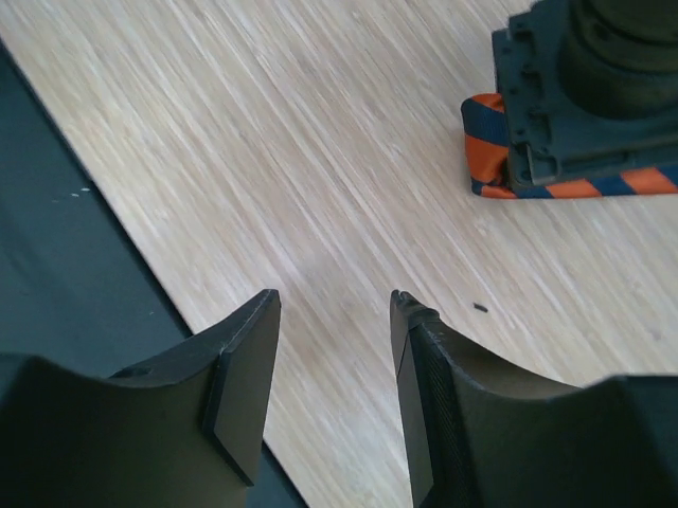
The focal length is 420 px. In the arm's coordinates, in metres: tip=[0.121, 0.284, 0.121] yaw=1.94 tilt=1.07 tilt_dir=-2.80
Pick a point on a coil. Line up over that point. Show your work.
Coil: at (482, 148)
Spot straight below the gripper: (327, 317)
Gap right in the picture ≈ 0.086 m
Gap up in the picture ≈ 0.094 m
Picture right, in the arm's axes = (cos(yaw), sin(yaw)) = (cos(1.94), sin(1.94)) = (-0.361, 0.933)
Picture up, in the arm's axes = (-sin(yaw), cos(yaw)) = (-0.933, -0.361)
Move = gap right · picture right + gap up · picture up = 0.086 · (-0.361, 0.933) + 0.094 · (-0.933, -0.361) = (-0.119, 0.046) m
Target = tip + move = (0.121, 0.284) + (-0.119, 0.046) = (0.002, 0.330) m
Distance to move = √((-0.119)² + 0.046²) = 0.128 m
Already lined up (within 0.02 m)? 0.128 ≥ 0.02, so no
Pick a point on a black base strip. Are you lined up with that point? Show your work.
Black base strip: at (63, 265)
Spot straight below the gripper: (327, 317)
Gap right in the picture ≈ -0.157 m
Gap up in the picture ≈ 0.027 m
Picture right, in the arm's axes = (cos(yaw), sin(yaw)) = (cos(1.94), sin(1.94)) = (-0.361, 0.933)
Picture up, in the arm's axes = (-sin(yaw), cos(yaw)) = (-0.933, -0.361)
Move = gap right · picture right + gap up · picture up = -0.157 · (-0.361, 0.933) + 0.027 · (-0.933, -0.361) = (0.031, -0.156) m
Target = tip + move = (0.121, 0.284) + (0.031, -0.156) = (0.152, 0.128) m
Distance to move = √(0.031² + (-0.156)²) = 0.159 m
Lined up (within 0.02 m)? 0.159 ≥ 0.02, so no
